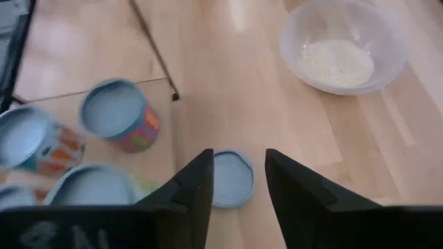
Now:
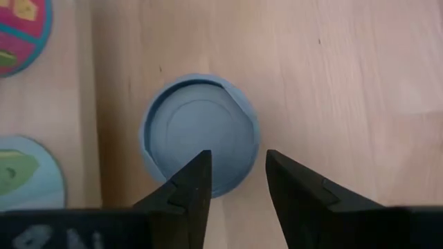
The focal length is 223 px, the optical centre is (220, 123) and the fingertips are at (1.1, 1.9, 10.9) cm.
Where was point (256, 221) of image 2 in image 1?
[259, 228]
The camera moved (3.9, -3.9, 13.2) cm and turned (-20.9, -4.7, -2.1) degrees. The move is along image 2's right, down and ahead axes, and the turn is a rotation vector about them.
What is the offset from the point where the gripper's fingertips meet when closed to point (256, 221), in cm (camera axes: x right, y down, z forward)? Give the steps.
In image 1: (259, 228)
Lens distortion: small
With the camera's turn undone = (259, 228) rotated by (20.9, 4.7, 2.1) degrees = (272, 142)
Disparity in y = 142 - 221 = -79 px
Pixels from centre = 142 - 123 = 19 px
Depth = (focal length × move down - pixels from centre × move ahead) / disparity = (223 × (-3.9) - 19 × 13.2) / (-79) = (-869.7 - 250.8) / (-79) = -1120.5 / (-79) = 14.2 cm
Right of the camera = (x - centre x) × depth / focal length = (256 - 220) × 14.2 / 223 = 2.3 cm
Down from the camera = (y - centre y) × depth / focal length = (221 - 123) × 14.2 / 223 = 6.2 cm
Offset = (right, down, depth) - fingertips = (2.3, 6.2, 14.2) - (1.1, 1.9, 10.9) = (1.2, 4.3, 3.3) cm
Would closing now pinch that exact spot? no
